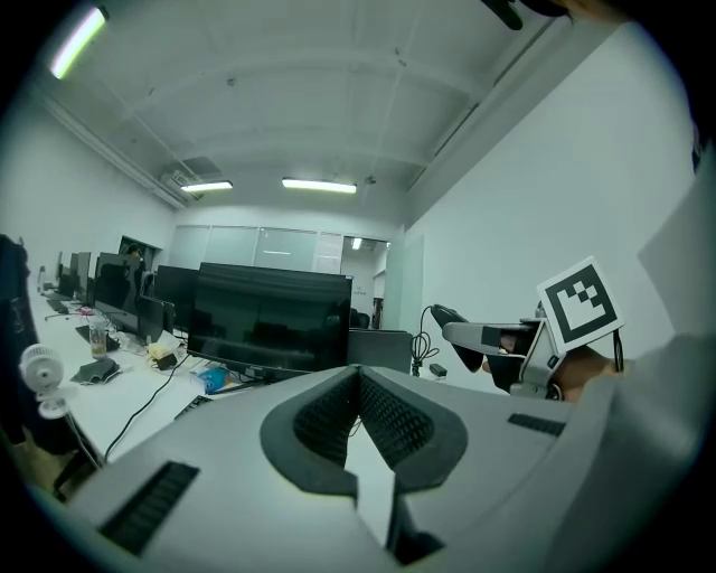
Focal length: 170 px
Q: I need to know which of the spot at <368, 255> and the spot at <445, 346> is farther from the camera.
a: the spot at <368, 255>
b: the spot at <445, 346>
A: a: the spot at <368, 255>
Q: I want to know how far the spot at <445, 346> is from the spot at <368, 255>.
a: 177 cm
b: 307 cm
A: b: 307 cm
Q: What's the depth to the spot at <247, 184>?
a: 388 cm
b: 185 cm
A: a: 388 cm
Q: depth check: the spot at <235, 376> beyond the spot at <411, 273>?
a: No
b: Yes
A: a: No
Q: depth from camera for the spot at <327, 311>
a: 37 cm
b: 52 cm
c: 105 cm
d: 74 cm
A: d: 74 cm
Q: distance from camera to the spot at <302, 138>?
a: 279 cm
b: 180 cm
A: a: 279 cm
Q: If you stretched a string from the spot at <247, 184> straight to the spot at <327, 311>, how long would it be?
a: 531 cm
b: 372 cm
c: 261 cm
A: a: 531 cm
